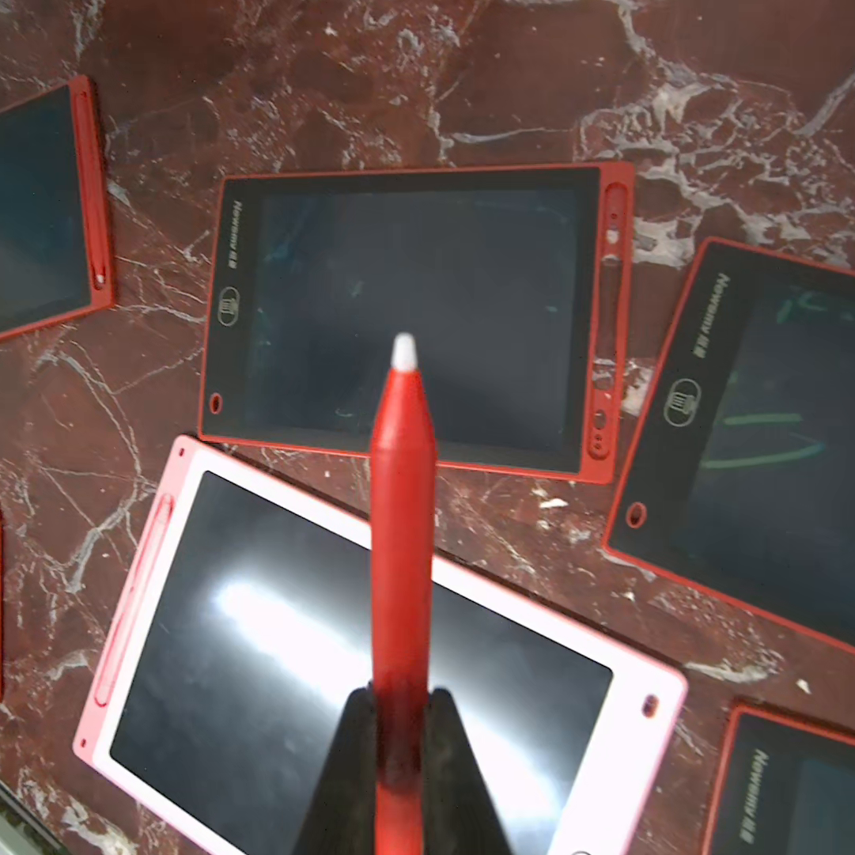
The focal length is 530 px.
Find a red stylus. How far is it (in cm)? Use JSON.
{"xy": [402, 460], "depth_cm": 7.4}
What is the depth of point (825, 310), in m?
0.23
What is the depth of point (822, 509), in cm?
22.8
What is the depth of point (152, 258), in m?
0.32
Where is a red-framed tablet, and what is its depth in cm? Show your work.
Pixel: (481, 259)
Edge pixels: (211, 287), (626, 324)
Span in the image = sqrt((626 - 211)^2 + (324 - 287)^2) = 417 px
True span ≈ 22.4 cm
Distance = focal length * true span / span in the image = 530 * 22.4 / 417 = 28.5 cm
